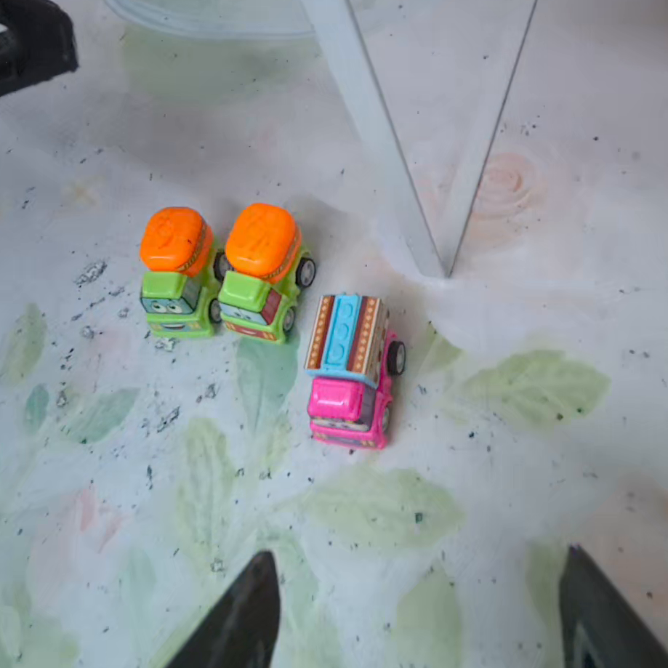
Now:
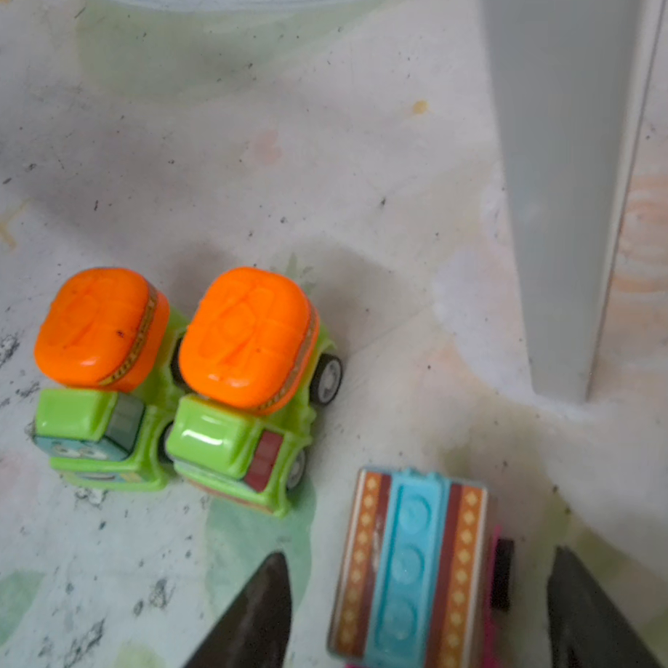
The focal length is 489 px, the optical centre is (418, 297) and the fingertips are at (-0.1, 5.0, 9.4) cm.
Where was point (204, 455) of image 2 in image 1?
[239, 301]
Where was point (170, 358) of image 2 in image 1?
[213, 262]
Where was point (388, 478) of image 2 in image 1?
[333, 297]
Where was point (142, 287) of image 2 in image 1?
[198, 218]
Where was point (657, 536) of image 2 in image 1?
[477, 340]
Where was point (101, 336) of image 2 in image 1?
[178, 242]
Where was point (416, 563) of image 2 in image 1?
[345, 330]
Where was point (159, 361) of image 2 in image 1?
[207, 263]
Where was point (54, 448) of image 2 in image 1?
[152, 306]
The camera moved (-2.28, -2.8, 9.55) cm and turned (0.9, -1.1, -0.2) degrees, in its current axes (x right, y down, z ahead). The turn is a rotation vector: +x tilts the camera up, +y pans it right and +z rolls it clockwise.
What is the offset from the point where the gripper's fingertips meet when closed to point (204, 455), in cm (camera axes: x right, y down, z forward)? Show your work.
Same point in image 1: (239, 301)
Lens distortion: small
With the camera's turn undone = (239, 301) rotated by (-0.9, 1.1, 0.2) degrees = (250, 308)
Shift in y = 308 - 455 = -147 px
Pixels from centre = 308 - 297 = 11 px
Depth = (focal length * move down - pixels from centre * move ahead) / shift = (489 * (-2.8) - 11 * 9.55) / (-147) = (-1369.2 - 105.05) / (-147) = -1474.25 / (-147) = 10.0 cm
Right of the camera ~ -4.4 cm
Down from the camera ~ 3.0 cm
Offset = (right, down, depth) - fingertips = (-4.4, 3.0, 10.0) - (-0.1, 5.0, 9.4) = (-4.3, -2.0, 0.6) cm
If I closed now, would that point be between the fingertips? no
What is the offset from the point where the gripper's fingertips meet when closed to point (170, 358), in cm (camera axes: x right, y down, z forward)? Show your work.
Same point in image 1: (213, 262)
Lens distortion: small, but non-square pixels can throw off triangulation
Estimated depth ~ 13.5 cm
Right of the camera = (x - centre x) * depth / focal length = (170 - 418) * 13.5 / 489 = -6.8 cm
Down from the camera = (y - centre y) * depth / focal length = (358 - 297) * 13.5 / 489 = 1.7 cm
Offset = (right, down, depth) - fingertips = (-6.8, 1.7, 13.5) - (-0.1, 5.0, 9.4) = (-6.7, -3.3, 4.1) cm
If I closed now, would that point be between the fingertips? no
